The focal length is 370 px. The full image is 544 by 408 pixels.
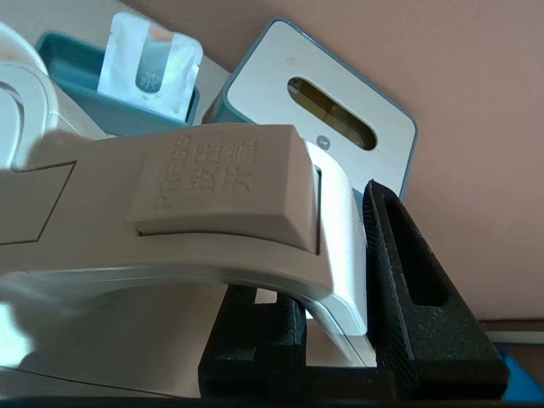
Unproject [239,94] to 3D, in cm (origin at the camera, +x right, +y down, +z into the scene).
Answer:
(-2.3, -7.9, 26.7)

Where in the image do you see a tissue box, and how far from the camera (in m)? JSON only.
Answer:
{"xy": [329, 124], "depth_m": 0.293}

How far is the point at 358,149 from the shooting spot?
0.296 m

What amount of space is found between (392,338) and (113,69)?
0.290 metres

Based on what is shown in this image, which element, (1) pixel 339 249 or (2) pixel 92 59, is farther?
(2) pixel 92 59

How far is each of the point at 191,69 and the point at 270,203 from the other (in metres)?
0.270

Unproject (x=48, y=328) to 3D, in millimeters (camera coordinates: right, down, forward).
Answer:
(-60, 34, 103)

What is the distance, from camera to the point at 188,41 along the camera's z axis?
0.302 meters

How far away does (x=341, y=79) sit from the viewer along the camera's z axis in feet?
1.016

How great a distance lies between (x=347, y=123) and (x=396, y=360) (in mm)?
251

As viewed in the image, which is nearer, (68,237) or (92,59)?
(68,237)

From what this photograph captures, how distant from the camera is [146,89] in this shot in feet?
0.975

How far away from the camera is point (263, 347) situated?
7.6 cm

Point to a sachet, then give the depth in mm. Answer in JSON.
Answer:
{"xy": [151, 63], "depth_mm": 296}

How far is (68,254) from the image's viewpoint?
0.261ft

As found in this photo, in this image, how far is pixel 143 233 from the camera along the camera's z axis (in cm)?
7.7

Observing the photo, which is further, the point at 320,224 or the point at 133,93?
the point at 133,93

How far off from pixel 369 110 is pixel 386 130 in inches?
0.88

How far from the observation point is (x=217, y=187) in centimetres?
7.4
